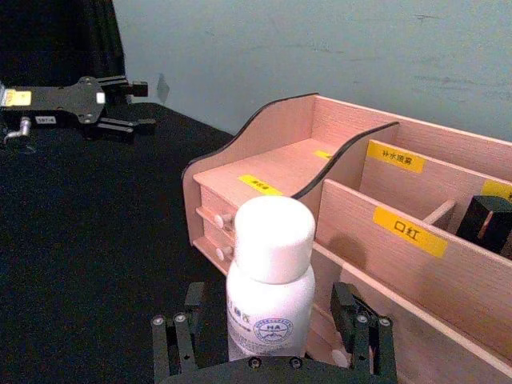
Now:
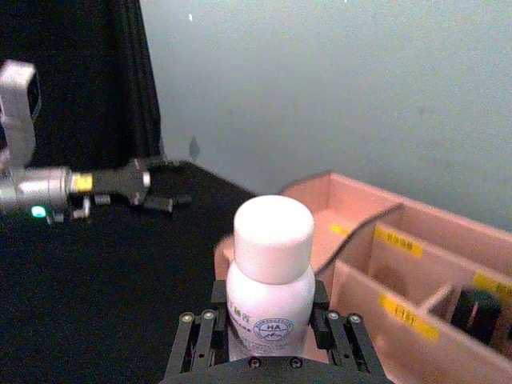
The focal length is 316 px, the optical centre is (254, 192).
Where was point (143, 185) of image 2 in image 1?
[97, 104]
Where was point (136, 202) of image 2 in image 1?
[87, 121]
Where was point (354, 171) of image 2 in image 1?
[341, 98]
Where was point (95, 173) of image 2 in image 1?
[35, 89]
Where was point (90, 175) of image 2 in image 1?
[28, 91]
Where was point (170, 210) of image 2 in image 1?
[129, 132]
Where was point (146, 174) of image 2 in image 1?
[100, 93]
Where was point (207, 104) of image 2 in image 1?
[176, 33]
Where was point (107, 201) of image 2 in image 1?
[51, 121]
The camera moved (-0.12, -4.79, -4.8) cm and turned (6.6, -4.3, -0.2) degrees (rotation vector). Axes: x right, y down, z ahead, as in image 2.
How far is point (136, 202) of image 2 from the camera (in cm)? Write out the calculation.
Match in image 1: (87, 121)
Lens distortion: small
Without the rotation = (87, 121) rotated by (-6.6, 4.3, 0.2) degrees = (119, 160)
Parallax in y = 160 - 202 = -42 px
Pixels from centre = 160 - 192 = -32 px
Depth = (focal length * move down - pixels from centre * move ahead) / parallax = (316 * (-4.79) - (-32) * (-4.8)) / (-42) = (-1513.64 - 153.6) / (-42) = -1667.24 / (-42) = 39.7 cm
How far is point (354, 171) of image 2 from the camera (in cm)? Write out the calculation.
Match in image 1: (341, 98)
Lens distortion: small
Without the rotation = (341, 98) rotated by (-6.6, 4.3, 0.2) degrees = (365, 135)
Parallax in y = 135 - 171 = -36 px
Pixels from centre = 135 - 192 = -57 px
Depth = (focal length * move down - pixels from centre * move ahead) / parallax = (316 * (-4.79) - (-57) * (-4.8)) / (-36) = (-1513.64 - 273.6) / (-36) = -1787.24 / (-36) = 49.6 cm
